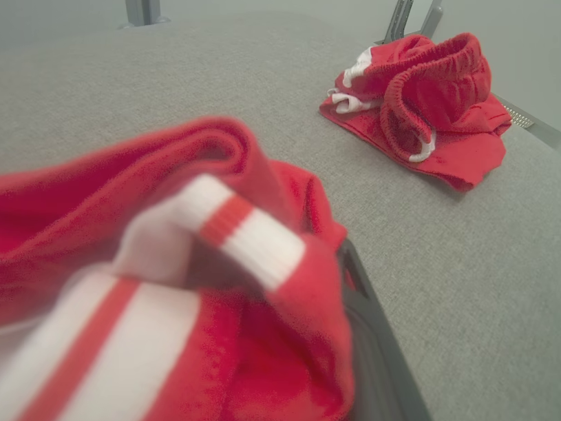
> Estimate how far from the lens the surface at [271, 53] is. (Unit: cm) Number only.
34.6
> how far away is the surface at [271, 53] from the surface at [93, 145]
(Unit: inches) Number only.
8.2
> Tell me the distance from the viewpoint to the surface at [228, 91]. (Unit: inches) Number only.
10.8
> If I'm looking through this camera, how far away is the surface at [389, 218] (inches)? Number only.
8.6
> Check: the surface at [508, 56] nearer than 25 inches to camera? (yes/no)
No.
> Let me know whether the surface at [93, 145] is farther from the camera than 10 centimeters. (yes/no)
Yes.
